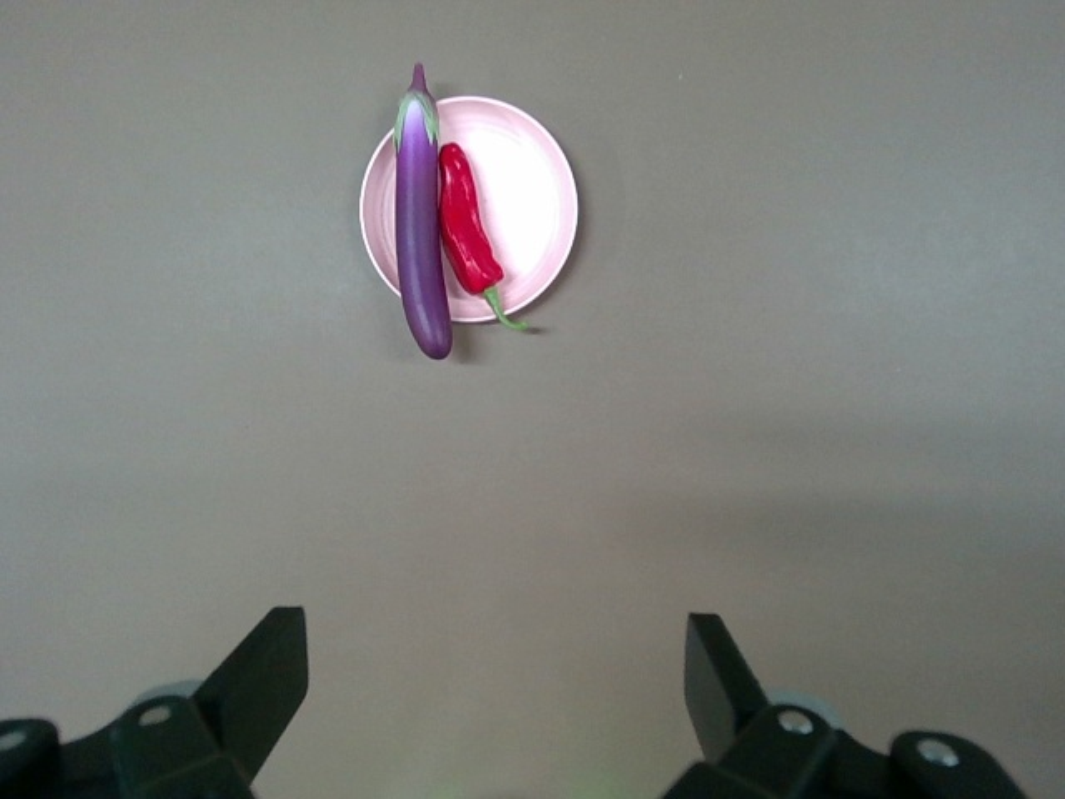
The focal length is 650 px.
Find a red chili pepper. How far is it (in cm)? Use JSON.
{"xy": [468, 245], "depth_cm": 56.7}
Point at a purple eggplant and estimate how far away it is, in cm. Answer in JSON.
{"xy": [416, 137], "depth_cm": 53.7}
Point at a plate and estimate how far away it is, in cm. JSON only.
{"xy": [526, 187], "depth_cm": 59.3}
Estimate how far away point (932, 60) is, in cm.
56.4
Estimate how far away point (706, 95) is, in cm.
58.0
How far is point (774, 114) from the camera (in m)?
0.578
